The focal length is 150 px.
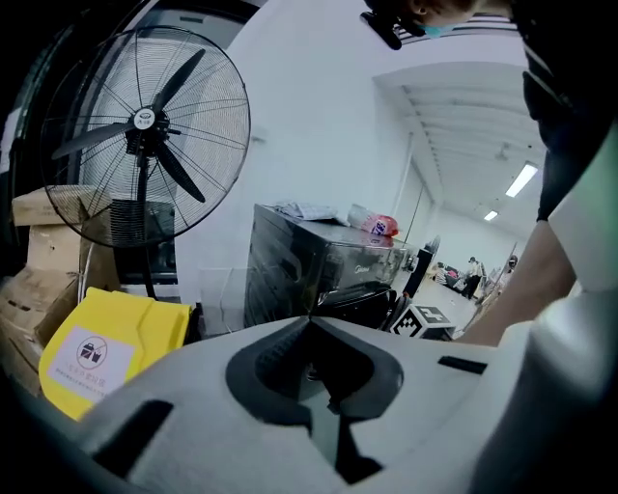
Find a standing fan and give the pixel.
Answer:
[145, 125]

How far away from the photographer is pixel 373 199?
5.071ft

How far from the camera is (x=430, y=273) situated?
149.64 inches

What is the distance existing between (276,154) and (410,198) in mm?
2994

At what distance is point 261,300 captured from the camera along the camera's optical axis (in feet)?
1.604

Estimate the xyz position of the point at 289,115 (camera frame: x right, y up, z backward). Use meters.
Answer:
(-0.124, 0.830, -0.733)

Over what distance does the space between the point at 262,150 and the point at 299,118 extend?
0.354 meters

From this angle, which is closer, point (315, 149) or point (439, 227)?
point (315, 149)

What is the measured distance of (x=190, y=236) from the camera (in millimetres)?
687

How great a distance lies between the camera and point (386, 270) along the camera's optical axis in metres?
0.371

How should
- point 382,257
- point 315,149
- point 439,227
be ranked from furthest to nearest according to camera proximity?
1. point 439,227
2. point 315,149
3. point 382,257

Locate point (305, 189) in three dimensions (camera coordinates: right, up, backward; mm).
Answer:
(-24, 412, -1013)

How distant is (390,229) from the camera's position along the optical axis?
0.638m

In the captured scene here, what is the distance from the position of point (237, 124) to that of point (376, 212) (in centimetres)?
165.8

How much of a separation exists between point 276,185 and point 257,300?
0.698 metres

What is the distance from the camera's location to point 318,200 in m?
1.111

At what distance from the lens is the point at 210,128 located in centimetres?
42.4

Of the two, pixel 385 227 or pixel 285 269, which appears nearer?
pixel 285 269
